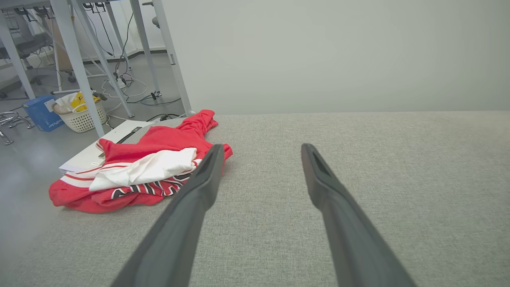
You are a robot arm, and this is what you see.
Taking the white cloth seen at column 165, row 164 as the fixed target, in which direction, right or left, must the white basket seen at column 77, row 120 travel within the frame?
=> right
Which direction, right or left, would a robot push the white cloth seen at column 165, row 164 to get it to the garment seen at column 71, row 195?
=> left
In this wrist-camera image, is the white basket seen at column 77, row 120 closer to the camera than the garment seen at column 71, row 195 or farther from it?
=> farther
